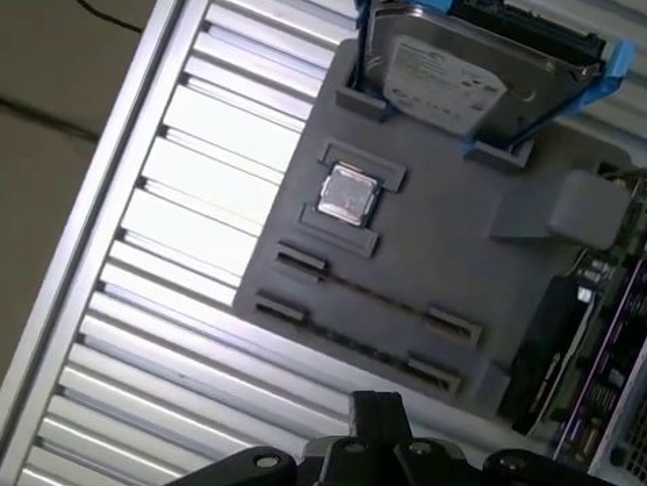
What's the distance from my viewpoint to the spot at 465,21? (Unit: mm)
It's roughly 217 mm from the lens.
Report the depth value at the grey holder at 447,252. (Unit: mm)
I'd say 363 mm.
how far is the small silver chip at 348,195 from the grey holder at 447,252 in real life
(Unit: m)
Close to 0.078 m.
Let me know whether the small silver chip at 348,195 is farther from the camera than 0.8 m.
Nope.
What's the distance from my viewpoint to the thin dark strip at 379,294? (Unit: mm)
Estimated at 365 mm.
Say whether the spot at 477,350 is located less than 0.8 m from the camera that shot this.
Yep.
